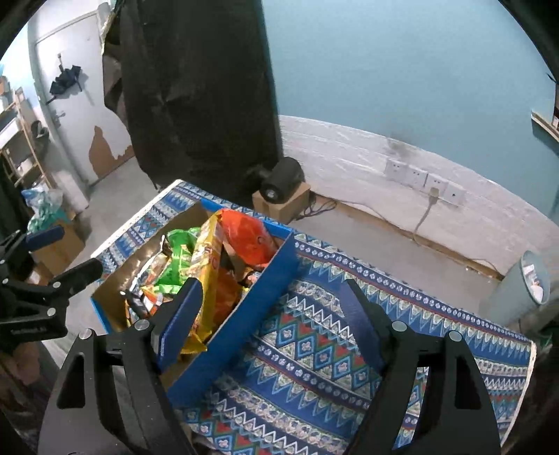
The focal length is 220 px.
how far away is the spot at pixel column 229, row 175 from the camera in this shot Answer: approximately 33 inches
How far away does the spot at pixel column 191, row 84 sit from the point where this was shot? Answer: approximately 21 inches
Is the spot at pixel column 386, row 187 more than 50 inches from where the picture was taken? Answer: no
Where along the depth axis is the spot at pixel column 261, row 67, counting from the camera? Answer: approximately 27 inches
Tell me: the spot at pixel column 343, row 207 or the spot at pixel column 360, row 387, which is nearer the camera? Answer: the spot at pixel column 360, row 387
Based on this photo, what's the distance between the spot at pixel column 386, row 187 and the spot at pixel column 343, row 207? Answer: approximately 10 inches
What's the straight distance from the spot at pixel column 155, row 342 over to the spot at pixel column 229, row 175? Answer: approximately 32 inches
